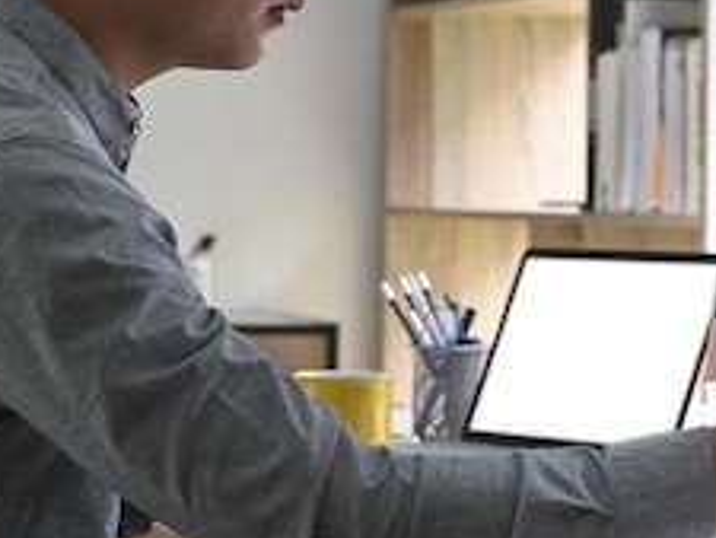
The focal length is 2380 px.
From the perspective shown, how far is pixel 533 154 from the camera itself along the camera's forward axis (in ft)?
14.7

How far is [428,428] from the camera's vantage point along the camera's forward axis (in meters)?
2.64

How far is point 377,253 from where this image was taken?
4643mm

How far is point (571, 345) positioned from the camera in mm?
2508

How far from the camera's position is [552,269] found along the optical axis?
2624 mm

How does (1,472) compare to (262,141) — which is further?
(262,141)

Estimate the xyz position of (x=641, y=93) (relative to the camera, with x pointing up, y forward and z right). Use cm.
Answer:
(27, 366, 44)

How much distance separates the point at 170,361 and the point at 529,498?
26cm

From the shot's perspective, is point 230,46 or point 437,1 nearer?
point 230,46

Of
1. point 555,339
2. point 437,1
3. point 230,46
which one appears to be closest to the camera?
point 230,46

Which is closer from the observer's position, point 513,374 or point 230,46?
point 230,46

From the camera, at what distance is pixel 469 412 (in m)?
2.60

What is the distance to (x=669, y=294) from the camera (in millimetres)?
2454

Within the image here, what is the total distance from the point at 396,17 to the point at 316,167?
1.07 feet

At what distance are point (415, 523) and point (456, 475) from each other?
48mm

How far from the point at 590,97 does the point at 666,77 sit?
0.25 metres

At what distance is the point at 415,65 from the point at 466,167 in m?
0.25

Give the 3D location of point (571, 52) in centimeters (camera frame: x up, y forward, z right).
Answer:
(41, 446, 40)

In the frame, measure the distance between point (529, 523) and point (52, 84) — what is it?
0.45 meters

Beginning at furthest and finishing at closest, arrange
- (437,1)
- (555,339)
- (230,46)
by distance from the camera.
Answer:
1. (437,1)
2. (555,339)
3. (230,46)

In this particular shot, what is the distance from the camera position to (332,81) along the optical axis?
459 centimetres

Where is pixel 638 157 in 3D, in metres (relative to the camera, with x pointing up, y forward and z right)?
(0.17, 3.68, 0.43)

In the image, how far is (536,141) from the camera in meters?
4.49
